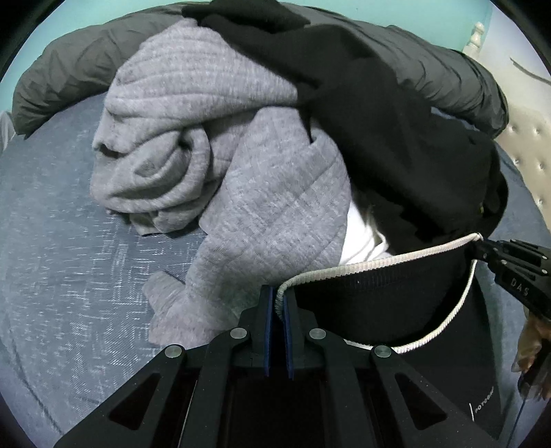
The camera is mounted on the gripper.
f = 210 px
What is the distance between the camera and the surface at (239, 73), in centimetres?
11.1 cm
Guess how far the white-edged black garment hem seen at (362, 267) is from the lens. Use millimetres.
120 mm
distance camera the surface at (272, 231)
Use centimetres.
11.0 cm
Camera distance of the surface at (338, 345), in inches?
2.6 in
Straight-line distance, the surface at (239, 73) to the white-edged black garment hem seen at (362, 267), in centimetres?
14.9 cm
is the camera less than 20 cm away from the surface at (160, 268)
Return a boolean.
true
